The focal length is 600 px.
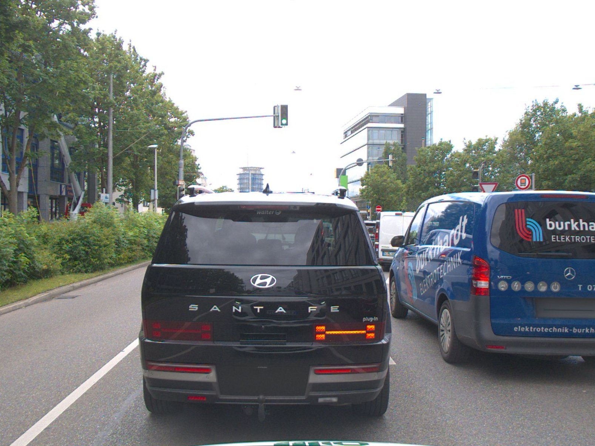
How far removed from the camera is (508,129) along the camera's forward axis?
61598mm

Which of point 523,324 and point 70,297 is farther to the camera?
point 70,297

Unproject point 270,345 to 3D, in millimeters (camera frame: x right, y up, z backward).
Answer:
(-176, -753, -3865)

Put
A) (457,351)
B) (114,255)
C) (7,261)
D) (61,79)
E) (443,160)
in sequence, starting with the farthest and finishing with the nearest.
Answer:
(443,160) > (61,79) > (114,255) > (7,261) > (457,351)

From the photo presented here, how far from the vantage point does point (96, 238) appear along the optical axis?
54.3 feet

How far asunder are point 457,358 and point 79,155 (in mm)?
39477

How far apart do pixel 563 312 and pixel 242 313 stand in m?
3.56

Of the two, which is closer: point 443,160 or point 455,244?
point 455,244

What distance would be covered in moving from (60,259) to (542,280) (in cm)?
1308

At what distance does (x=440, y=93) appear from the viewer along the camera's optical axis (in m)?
38.7

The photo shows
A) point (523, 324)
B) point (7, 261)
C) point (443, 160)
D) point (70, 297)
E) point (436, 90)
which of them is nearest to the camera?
point (523, 324)

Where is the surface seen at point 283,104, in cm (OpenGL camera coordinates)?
(-65, 501, -2675)

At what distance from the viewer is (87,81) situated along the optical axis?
27524 millimetres

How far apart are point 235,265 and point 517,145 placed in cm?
6191

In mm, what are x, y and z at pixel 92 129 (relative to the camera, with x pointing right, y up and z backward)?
(-15010, 6538, -43667)

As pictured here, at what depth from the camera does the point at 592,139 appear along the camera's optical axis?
45668mm

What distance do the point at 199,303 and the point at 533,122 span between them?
66683mm

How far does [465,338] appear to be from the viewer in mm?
6332

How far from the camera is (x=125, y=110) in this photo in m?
40.8

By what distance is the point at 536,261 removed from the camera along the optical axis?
224 inches

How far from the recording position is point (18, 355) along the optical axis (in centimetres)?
701

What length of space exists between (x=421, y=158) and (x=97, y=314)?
194 ft
